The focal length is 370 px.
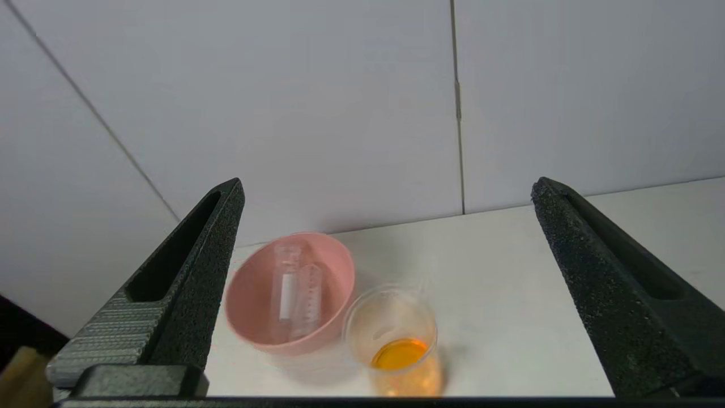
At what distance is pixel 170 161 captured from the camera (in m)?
0.461

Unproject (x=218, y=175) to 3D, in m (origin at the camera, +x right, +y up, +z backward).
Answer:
(-0.183, 0.034, -0.476)

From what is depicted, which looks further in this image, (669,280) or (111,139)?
(111,139)

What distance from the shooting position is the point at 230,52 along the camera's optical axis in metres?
0.371

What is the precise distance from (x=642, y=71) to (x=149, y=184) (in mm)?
600

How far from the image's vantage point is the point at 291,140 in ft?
1.446

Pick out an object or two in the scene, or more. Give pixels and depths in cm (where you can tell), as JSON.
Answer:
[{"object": "pink bowl", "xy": [250, 305], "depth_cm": 43.0}, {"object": "beaker", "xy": [390, 334]}]

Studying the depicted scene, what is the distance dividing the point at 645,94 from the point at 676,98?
37 millimetres

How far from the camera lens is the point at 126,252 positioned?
1.908 feet

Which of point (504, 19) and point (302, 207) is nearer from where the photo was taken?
point (504, 19)

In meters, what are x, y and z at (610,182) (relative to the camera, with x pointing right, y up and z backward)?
(0.334, 0.025, -0.480)

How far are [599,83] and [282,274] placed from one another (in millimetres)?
426

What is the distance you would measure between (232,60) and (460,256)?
352 millimetres

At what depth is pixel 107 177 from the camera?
18.76 inches

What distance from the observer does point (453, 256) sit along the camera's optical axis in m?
0.471

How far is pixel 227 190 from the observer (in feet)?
0.365

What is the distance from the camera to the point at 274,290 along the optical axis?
0.463 m

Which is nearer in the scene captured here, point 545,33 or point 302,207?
point 545,33
